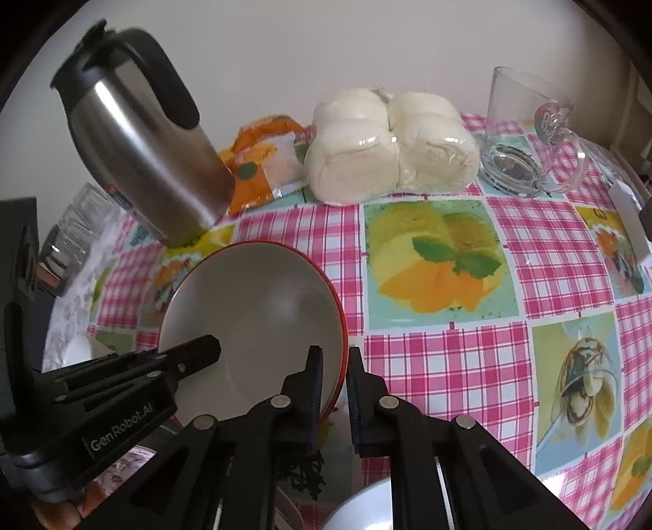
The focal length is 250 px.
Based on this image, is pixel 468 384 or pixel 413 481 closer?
pixel 413 481

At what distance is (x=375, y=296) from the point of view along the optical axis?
176 millimetres

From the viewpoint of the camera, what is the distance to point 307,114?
306mm

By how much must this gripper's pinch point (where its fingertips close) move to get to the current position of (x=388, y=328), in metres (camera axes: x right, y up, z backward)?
(0.038, 0.009, -0.036)

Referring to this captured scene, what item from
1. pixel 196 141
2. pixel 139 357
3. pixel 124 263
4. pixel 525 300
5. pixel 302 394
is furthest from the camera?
pixel 124 263

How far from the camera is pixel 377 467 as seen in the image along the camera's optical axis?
12.8 cm

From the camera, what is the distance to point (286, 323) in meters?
0.160

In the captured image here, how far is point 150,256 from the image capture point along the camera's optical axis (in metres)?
0.266

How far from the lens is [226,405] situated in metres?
0.138

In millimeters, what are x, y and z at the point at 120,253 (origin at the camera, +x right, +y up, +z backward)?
(-338, 54, -295)

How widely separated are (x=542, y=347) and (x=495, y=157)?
17.7cm

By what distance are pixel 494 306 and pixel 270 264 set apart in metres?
0.155

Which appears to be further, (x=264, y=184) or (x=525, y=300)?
(x=264, y=184)

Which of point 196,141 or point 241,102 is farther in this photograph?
point 241,102

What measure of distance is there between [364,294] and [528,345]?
13.0 centimetres

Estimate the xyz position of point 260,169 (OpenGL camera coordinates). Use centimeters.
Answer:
(-6.7, 11.2, -21.3)

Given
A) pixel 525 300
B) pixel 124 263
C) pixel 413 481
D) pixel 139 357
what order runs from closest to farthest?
pixel 413 481 < pixel 139 357 < pixel 525 300 < pixel 124 263

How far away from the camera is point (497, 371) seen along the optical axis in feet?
0.441

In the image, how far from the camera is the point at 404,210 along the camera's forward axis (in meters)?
0.201

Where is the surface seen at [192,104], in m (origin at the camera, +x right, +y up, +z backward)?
(-0.107, 0.141, -0.133)

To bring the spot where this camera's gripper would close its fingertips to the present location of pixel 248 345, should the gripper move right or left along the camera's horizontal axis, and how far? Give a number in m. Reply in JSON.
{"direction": "left", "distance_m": 0.057}

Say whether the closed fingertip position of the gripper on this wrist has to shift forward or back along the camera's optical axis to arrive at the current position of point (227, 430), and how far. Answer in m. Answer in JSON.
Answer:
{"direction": "back", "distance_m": 0.063}

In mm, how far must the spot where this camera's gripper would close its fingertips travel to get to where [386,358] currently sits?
46

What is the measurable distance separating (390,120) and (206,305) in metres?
0.200

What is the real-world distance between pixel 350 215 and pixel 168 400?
19.0cm

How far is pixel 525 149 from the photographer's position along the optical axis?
0.475 ft
